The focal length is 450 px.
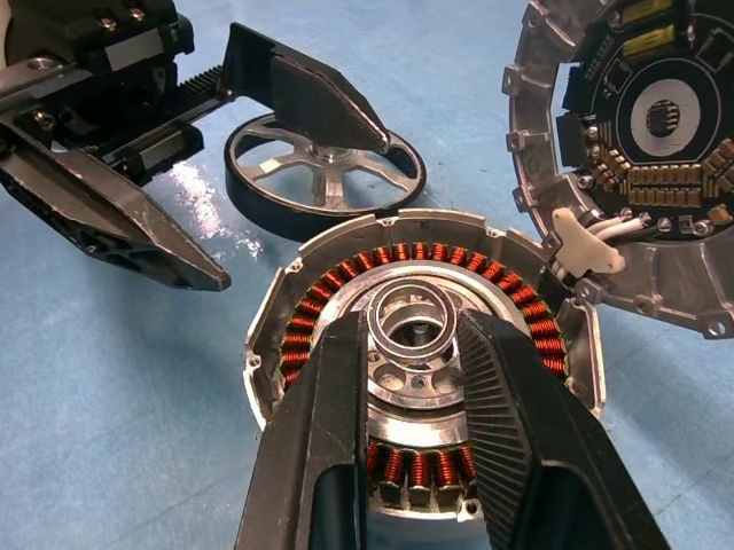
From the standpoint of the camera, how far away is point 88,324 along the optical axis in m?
0.185

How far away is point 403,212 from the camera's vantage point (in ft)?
0.512

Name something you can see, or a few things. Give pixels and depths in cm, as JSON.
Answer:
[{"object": "housing", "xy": [418, 384], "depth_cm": 11.9}, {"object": "rotor", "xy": [325, 170], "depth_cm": 18.3}]

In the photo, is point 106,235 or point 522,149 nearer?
point 106,235

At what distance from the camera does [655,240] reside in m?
0.108

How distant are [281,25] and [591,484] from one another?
1.252 ft

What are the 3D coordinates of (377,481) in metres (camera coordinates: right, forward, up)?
(0.004, 0.107, -0.049)

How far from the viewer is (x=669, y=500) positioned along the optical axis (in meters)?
0.124

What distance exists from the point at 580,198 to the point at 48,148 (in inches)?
6.06

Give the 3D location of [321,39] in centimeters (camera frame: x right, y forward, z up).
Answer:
(-2.8, 33.2, 17.2)

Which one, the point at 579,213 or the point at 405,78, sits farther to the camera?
the point at 405,78

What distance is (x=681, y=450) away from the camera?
131mm

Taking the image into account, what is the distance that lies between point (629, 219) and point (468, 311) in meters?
0.053

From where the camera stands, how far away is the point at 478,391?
0.085 meters

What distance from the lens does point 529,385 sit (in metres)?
0.072

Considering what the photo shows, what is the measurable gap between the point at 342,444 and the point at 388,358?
0.059 meters

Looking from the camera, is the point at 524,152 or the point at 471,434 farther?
the point at 524,152

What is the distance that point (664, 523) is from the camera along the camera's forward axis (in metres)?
0.120
